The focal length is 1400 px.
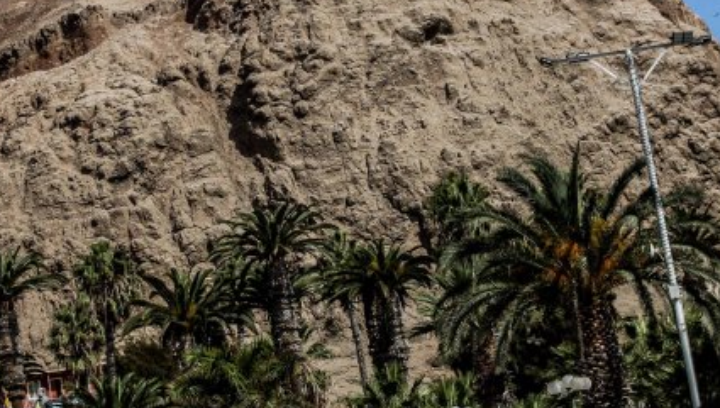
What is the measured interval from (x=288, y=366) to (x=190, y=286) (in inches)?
453

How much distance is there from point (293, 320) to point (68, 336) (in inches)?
812

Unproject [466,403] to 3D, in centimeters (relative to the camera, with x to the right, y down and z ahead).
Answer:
(349, 655, 4621)

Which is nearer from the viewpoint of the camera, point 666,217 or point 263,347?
point 666,217

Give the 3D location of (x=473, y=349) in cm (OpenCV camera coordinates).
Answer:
(323, 414, 4007)

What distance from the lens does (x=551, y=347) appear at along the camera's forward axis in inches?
2059

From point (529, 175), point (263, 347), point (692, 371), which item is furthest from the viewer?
point (529, 175)

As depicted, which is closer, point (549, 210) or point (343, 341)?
point (549, 210)

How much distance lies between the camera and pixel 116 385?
2117 inches

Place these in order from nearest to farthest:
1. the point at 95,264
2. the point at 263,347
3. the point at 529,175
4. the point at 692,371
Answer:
the point at 692,371
the point at 263,347
the point at 95,264
the point at 529,175

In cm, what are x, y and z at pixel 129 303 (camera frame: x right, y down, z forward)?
(-1074, 466, 6530)

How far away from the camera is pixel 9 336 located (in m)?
56.5

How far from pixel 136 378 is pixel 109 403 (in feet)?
10.7

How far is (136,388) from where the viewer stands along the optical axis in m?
54.3

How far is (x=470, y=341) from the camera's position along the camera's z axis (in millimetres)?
40121

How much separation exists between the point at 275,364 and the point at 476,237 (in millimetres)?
15583

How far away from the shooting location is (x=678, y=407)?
39138 millimetres

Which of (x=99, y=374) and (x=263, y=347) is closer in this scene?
(x=263, y=347)

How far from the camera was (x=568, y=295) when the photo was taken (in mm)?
32940

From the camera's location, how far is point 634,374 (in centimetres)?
4621

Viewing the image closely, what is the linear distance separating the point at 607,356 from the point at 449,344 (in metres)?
4.31

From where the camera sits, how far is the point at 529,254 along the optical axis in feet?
106

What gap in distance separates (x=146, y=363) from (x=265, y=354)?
87.4 ft
